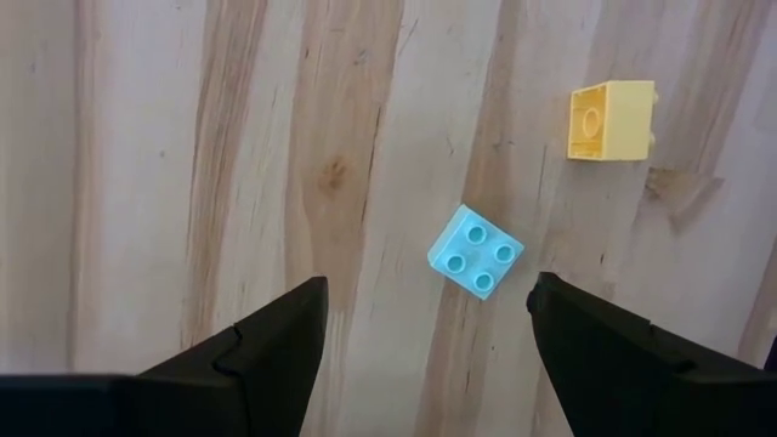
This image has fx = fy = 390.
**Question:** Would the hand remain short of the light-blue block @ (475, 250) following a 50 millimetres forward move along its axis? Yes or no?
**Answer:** Yes

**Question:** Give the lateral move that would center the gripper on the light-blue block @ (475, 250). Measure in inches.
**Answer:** Right by 1.1 inches

